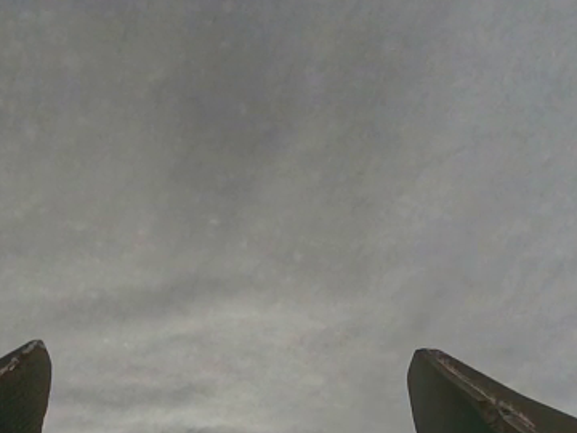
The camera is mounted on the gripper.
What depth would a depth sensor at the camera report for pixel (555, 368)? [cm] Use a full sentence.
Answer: By my estimate, pixel (555, 368) is 25.5 cm from the camera.
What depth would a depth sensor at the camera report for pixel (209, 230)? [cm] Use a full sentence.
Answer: By my estimate, pixel (209, 230) is 21.2 cm from the camera.
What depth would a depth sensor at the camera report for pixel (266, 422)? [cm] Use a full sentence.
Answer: By my estimate, pixel (266, 422) is 24.3 cm from the camera.
